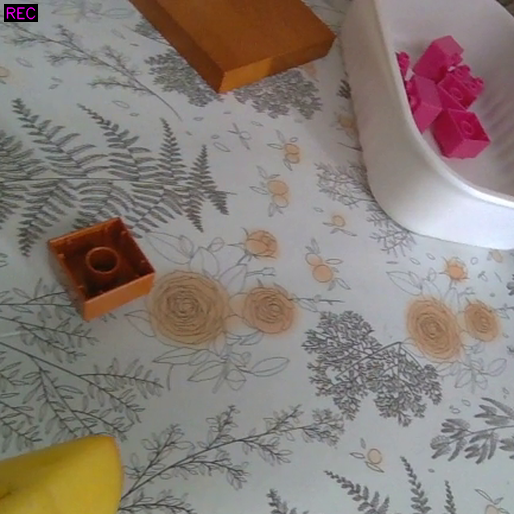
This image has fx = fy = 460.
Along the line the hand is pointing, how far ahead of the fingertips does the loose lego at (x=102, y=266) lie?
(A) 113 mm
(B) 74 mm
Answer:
(A)
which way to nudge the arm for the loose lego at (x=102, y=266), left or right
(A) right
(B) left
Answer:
(B)
